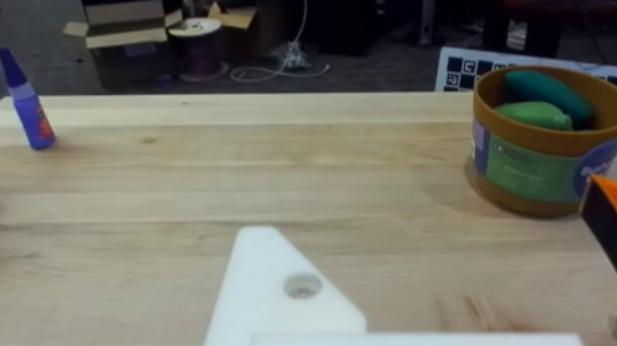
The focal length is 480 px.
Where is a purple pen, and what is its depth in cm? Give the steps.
Position in the image: (27, 99)
Edge pixels: (3, 48), (45, 148)
Size in the image = sqrt((45 - 3)^2 + (148 - 48)^2) = 108 px
Physical size: about 11.7 cm
Depth = focal length * physical size / size in the image = 480 * 11.7 / 108 = 52.0 cm
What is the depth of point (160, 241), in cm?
43.8
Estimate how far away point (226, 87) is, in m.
2.973
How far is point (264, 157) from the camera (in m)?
0.543
